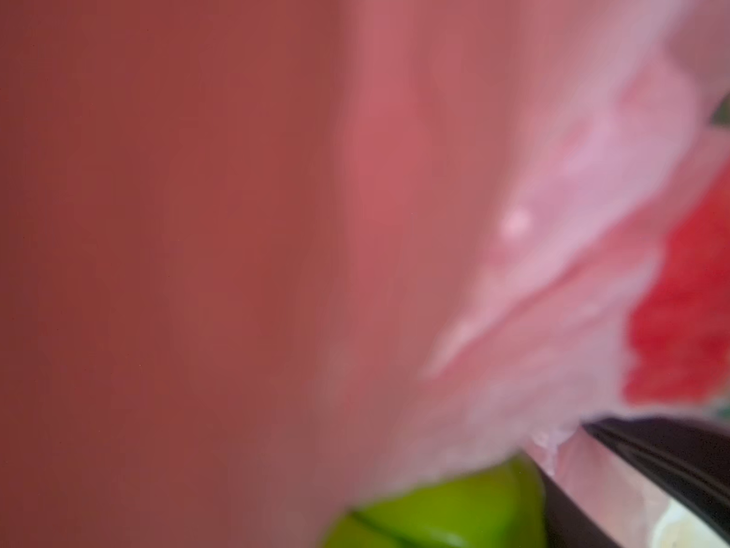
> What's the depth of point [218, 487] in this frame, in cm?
Roughly 7.4 centimeters.
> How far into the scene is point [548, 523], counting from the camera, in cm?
About 6.0 centimeters.
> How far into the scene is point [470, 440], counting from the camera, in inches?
The depth is 2.7 inches.
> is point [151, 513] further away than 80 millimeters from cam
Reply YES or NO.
YES.
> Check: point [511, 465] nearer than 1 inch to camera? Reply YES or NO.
NO.
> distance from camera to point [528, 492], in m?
Around 0.063 meters.
